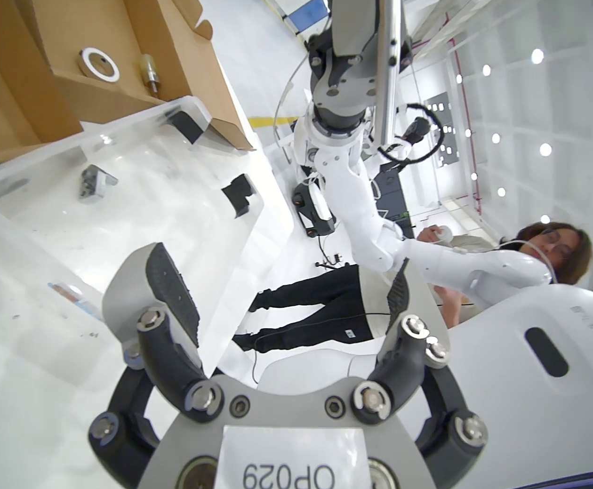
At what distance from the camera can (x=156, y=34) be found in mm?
349

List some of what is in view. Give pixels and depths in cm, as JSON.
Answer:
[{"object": "small metal bracket", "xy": [95, 182], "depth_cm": 22.8}, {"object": "black clip", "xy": [236, 195], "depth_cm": 40.5}]

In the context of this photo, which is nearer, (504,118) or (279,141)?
(279,141)

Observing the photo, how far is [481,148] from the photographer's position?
5503 mm

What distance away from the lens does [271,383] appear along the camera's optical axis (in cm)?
43.8

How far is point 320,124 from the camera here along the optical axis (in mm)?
282

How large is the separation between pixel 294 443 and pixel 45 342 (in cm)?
25.7

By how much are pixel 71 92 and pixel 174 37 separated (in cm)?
25.7

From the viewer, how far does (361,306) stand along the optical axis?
985 millimetres

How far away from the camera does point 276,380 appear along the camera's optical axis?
1.431 feet

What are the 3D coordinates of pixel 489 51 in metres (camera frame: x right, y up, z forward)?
(3.837, 3.843, 4.210)

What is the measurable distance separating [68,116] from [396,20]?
0.284m

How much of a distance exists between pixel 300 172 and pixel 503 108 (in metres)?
4.593

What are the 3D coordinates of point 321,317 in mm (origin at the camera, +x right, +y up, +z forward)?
(120, -349, 1067)

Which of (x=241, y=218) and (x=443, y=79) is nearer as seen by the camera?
(x=241, y=218)

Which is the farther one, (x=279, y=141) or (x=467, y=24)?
(x=467, y=24)

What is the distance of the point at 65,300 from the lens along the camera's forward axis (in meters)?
0.193

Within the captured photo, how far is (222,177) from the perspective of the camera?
49.0 cm
